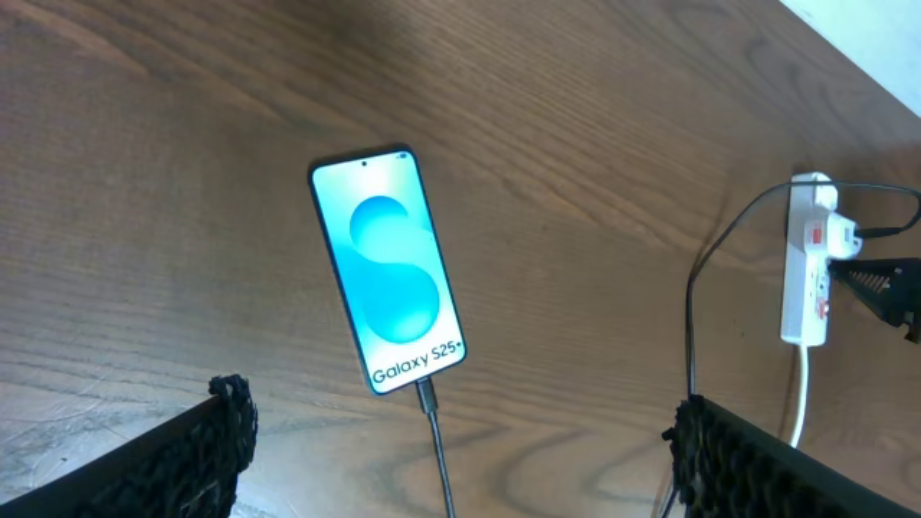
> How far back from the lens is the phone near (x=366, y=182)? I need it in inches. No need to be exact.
Estimated at 12in.
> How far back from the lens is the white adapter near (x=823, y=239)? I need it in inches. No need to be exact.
Estimated at 20in.
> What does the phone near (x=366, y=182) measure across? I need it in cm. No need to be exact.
7cm or so.
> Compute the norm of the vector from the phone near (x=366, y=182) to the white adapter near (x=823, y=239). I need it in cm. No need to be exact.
My estimate is 50cm.
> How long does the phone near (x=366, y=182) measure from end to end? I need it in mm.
It's about 161mm long.
